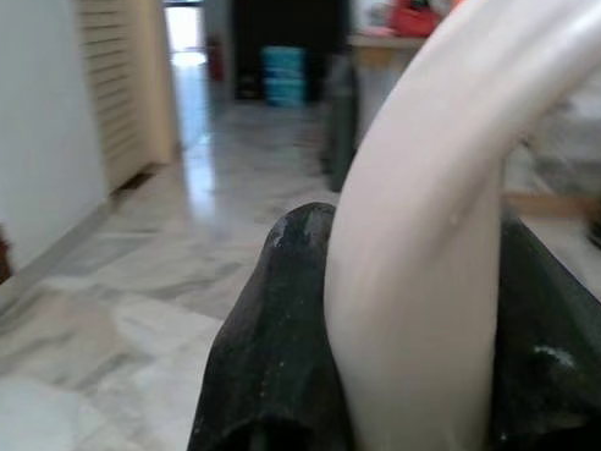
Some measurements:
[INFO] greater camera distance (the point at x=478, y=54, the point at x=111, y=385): point at x=111, y=385
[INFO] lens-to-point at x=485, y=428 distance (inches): 2.5
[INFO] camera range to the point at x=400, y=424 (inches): 2.4
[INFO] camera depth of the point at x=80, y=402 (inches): 41.8
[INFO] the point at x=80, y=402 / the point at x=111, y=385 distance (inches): 2.7
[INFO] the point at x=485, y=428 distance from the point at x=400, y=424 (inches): 0.5
